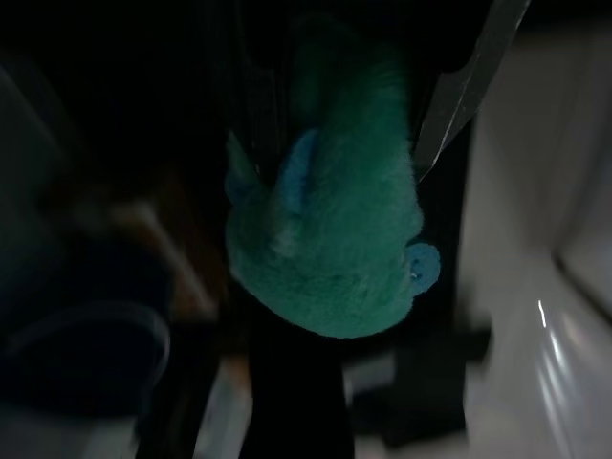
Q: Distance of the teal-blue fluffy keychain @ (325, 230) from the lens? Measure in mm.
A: 77 mm
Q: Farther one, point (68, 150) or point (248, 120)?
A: point (68, 150)
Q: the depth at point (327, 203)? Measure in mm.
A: 74 mm
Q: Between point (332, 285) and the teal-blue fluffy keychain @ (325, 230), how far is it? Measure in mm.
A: 19 mm
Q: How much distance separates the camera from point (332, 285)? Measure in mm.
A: 91 mm
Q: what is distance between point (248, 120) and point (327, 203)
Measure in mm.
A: 22 mm
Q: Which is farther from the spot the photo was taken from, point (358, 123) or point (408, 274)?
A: point (408, 274)
